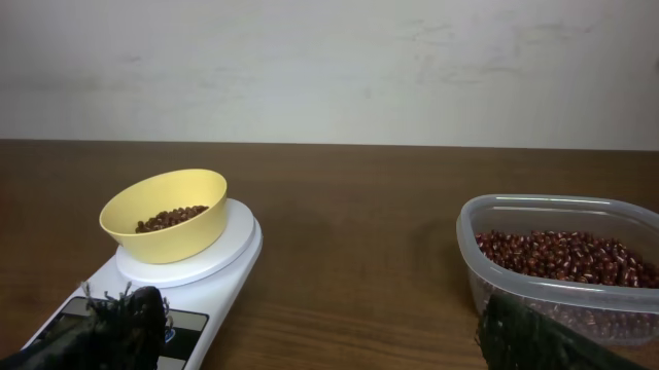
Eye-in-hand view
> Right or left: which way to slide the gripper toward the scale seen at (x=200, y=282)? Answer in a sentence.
Aligning the TCP with the scale seen at (x=200, y=282) requires a shift to the left.
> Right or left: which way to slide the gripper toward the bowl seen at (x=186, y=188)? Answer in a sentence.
Aligning the TCP with the bowl seen at (x=186, y=188) requires a shift to the left.
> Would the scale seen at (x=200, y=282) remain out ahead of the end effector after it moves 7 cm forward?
yep
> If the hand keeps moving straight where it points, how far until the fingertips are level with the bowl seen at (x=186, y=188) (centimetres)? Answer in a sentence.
Along the tool axis, the bowl seen at (x=186, y=188) sits beyond the tool tip by 27.3 cm.
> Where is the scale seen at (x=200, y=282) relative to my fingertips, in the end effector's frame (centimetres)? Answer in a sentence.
Using the gripper's own axes, the move from the fingertips to the scale seen at (x=200, y=282) is 11.9 cm left, 14.1 cm down and 17.2 cm forward.
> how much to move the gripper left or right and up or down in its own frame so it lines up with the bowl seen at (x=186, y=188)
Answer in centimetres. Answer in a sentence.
In the tool frame, pointing the fingers straight at the bowl seen at (x=186, y=188) calls for a shift of 16.2 cm left and 9.2 cm down.
